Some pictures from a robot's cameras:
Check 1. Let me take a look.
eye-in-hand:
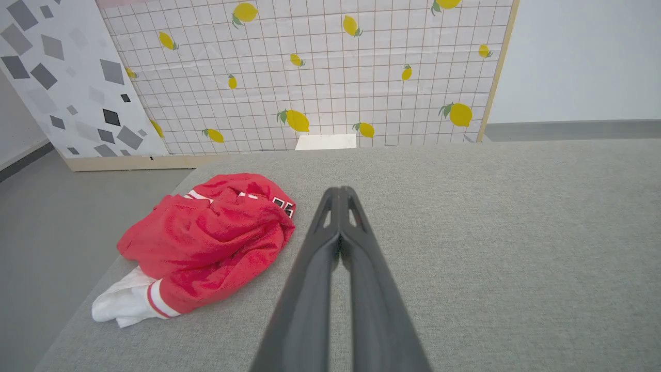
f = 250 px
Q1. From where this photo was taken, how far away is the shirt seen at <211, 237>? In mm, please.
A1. Approx. 229 mm

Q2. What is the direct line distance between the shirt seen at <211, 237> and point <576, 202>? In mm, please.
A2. Approx. 405 mm

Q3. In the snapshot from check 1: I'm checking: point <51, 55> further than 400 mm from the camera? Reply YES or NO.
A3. YES

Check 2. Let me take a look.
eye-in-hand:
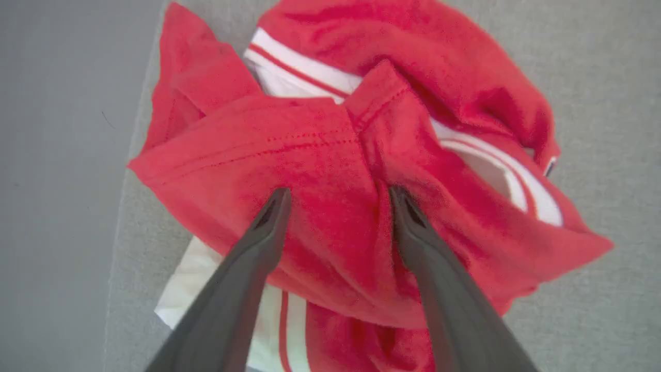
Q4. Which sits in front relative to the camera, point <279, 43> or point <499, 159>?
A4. Point <499, 159>

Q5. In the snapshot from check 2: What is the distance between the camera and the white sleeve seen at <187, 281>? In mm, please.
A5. Approx. 128 mm

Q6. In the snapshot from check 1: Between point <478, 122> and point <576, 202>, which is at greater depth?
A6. Point <478, 122>

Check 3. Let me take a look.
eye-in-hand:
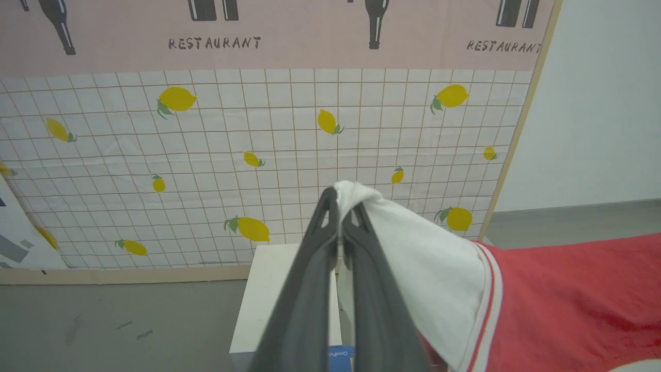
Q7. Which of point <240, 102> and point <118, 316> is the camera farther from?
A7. Point <118, 316>

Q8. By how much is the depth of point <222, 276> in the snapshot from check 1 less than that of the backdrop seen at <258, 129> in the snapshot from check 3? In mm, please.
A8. 335 mm

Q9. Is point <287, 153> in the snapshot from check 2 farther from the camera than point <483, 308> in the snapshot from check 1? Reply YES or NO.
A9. NO

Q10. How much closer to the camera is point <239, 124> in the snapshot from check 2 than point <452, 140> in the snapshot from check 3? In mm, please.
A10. 503 mm

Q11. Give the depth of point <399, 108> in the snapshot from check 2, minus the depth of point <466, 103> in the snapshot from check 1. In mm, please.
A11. -759 mm

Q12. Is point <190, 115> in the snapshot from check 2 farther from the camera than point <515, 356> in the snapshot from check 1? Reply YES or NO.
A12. NO

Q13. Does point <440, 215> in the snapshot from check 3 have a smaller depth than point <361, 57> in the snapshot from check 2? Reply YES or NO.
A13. NO

